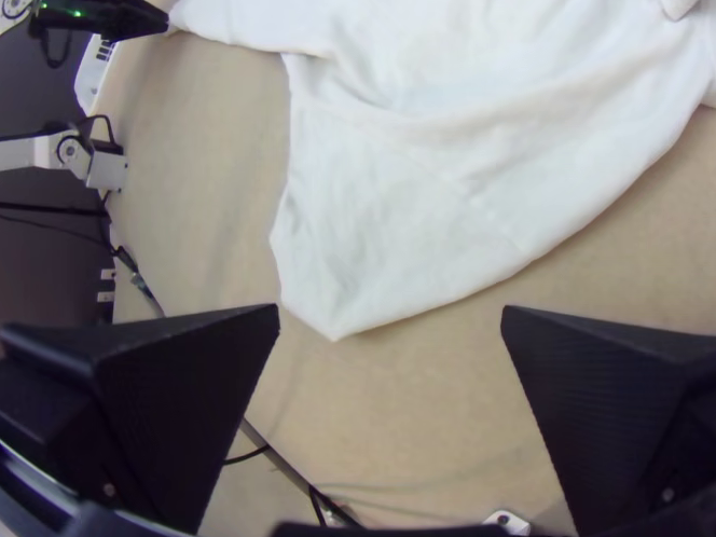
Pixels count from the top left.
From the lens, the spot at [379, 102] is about 22.7 centimetres away.
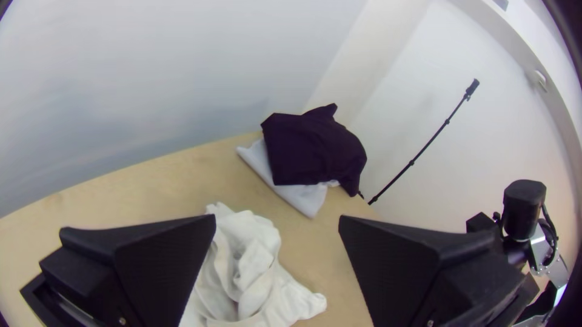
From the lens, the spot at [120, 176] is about 28.4 centimetres away.
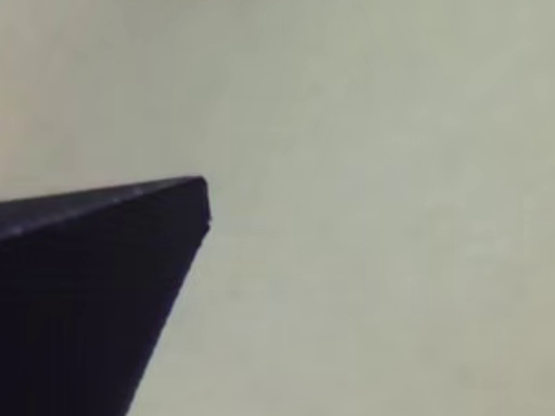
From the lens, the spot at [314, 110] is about 31.2 centimetres away.
